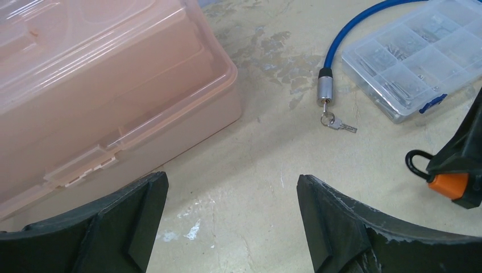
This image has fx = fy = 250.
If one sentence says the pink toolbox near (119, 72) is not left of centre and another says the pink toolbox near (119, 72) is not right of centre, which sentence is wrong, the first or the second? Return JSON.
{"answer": "the first"}

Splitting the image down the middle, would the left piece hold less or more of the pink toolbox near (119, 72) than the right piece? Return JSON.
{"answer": "more"}

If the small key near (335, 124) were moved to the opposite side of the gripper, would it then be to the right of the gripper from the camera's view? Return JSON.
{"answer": "no"}

